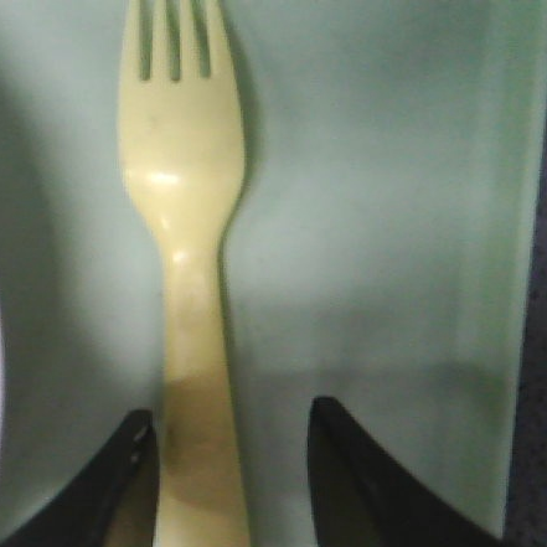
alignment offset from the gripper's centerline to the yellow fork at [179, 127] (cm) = left 1.3, then up 5.7
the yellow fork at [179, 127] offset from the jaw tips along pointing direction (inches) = 1.1
